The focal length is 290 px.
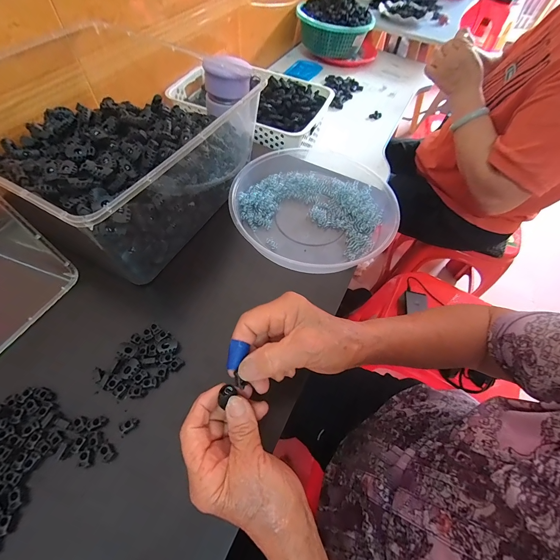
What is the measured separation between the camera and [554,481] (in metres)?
0.178

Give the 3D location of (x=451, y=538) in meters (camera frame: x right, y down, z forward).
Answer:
(0.132, 0.199, 0.221)

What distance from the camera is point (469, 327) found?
1.022 ft

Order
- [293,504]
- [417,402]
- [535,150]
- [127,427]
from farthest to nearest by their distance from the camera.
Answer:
[535,150]
[417,402]
[127,427]
[293,504]

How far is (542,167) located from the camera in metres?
0.486

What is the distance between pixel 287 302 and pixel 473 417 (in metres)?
0.207

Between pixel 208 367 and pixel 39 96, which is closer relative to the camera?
pixel 208 367

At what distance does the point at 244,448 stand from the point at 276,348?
0.078m

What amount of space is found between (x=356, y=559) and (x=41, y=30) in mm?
730

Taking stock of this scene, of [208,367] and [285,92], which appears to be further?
[285,92]

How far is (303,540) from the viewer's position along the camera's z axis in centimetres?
20.4

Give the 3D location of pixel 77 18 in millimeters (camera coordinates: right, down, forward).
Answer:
(-290, -376, 412)

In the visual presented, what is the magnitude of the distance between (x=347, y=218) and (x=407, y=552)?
373 millimetres

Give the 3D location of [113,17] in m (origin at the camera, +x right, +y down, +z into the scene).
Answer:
(-0.264, -0.415, 0.454)

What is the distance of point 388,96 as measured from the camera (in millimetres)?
888

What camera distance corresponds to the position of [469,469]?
0.235 metres

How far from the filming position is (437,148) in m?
0.742

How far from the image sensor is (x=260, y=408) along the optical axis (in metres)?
0.255

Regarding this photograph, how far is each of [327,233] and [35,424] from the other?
395mm

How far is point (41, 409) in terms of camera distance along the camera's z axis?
27.6cm

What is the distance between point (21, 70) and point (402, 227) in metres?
0.776

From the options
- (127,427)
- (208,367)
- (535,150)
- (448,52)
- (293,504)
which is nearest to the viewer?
(293,504)
